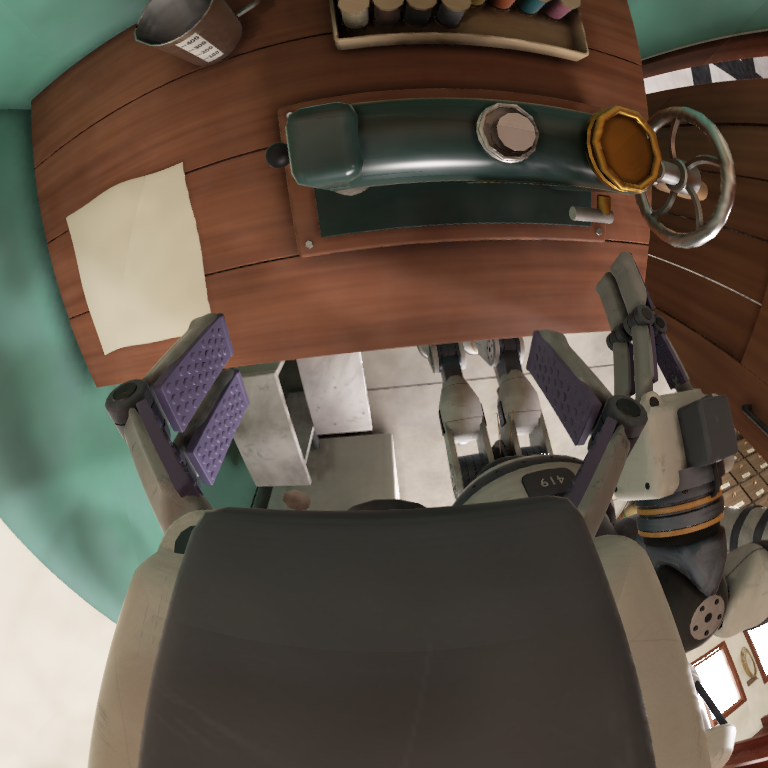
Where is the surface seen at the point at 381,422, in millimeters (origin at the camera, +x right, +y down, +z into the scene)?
(-11, 171, 1512)

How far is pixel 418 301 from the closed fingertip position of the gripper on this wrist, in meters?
0.303

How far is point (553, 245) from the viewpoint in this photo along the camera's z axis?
37.7cm

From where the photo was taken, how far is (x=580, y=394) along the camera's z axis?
0.312ft

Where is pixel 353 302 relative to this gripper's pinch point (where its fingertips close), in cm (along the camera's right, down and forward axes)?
(-3.8, -9.0, 28.5)

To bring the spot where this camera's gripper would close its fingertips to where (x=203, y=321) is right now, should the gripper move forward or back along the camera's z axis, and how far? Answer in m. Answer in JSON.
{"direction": "back", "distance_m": 0.022}

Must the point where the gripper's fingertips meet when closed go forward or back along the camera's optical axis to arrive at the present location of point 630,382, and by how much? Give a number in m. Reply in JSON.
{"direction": "forward", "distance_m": 0.051}

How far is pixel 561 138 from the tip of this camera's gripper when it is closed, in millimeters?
166

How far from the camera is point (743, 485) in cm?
128.3

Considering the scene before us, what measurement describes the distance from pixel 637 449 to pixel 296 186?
38.0 cm

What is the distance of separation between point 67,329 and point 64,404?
135 mm

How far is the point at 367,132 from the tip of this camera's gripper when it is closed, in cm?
12.1

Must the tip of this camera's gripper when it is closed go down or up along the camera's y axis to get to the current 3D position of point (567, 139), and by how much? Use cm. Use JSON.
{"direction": "up", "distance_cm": 13.0}

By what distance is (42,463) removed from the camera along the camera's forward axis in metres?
0.341

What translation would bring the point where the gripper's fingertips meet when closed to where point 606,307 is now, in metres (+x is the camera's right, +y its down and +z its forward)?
(0.165, -0.045, 0.080)

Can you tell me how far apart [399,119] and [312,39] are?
0.941 ft

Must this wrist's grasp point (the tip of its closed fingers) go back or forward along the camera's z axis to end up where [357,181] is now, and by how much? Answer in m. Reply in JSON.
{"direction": "forward", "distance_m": 0.040}

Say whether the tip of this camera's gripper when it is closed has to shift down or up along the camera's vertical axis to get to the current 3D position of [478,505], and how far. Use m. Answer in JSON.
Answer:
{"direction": "down", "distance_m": 0.021}

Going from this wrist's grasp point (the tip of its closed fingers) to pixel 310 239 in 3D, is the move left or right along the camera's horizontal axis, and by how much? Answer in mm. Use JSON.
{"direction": "left", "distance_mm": 81}

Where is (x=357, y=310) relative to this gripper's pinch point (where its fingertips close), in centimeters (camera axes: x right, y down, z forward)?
(-3.3, -8.0, 29.0)
